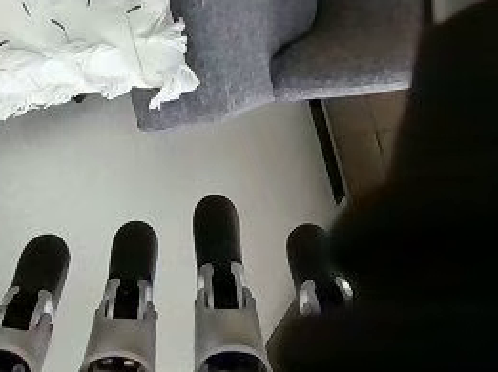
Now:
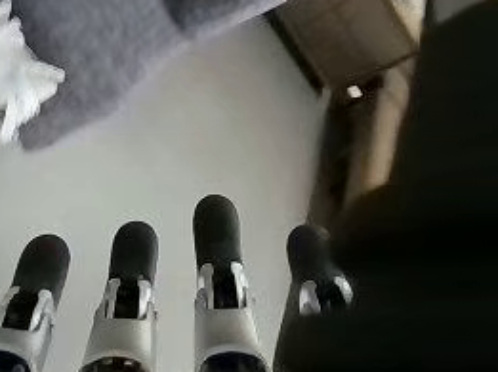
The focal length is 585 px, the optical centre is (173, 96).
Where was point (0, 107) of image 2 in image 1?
[158, 86]
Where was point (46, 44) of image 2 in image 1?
[194, 60]
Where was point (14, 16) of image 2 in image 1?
[184, 34]
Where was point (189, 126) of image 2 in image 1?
[227, 179]
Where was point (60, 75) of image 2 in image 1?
[197, 81]
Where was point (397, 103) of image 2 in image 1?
hidden
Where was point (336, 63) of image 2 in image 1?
[361, 182]
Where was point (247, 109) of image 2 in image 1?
[275, 187]
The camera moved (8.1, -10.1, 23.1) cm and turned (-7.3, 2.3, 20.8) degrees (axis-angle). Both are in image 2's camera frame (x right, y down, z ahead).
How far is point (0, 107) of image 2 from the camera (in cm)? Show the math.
In image 1: (158, 86)
Lens distortion: small
With the camera's turn undone = (158, 86) rotated by (7.3, -2.3, -20.8) degrees = (119, 23)
Shift in x = 119 − 0 = 119 px
Pixels from centre = 119 − 173 = -54 px
Depth = (focal length × move right − pixels from centre × move ahead) / shift = (585 × 8.1 − (-54) × 23.1) / 119 = (4738.5 − (-1247.4)) / 119 = 5985.9 / 119 = 50.3 cm
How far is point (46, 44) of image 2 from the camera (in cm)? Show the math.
In image 1: (194, 60)
Lens distortion: small
With the camera's turn undone = (194, 60) rotated by (7.3, -2.3, -20.8) degrees = (143, -15)
Shift in x = 143 − 46 = 97 px
Pixels from centre = 143 − 173 = -30 px
Depth = (focal length × move right − pixels from centre × move ahead) / shift = (585 × 8.1 − (-30) × 23.1) / 97 = (4738.5 − (-693)) / 97 = 5431.5 / 97 = 56.0 cm
